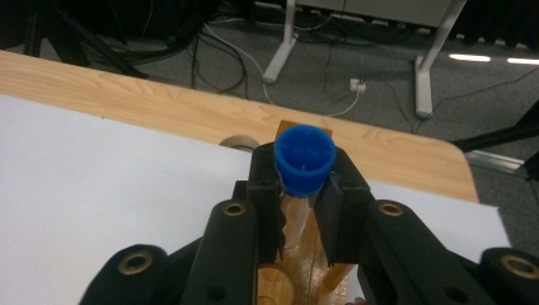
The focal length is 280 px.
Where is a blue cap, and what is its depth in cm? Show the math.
Location: (305, 150)
Opposite edges: (305, 125), (305, 196)
Size in pixels = 196 − 125 = 71 px
Physical size ≈ 2.2 cm
Depth = focal length × physical size ÷ size in pixels = 280 × 2.2 ÷ 71 = 8.7 cm
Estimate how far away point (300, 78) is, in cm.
142.9
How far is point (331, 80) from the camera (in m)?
1.421
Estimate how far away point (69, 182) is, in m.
0.247
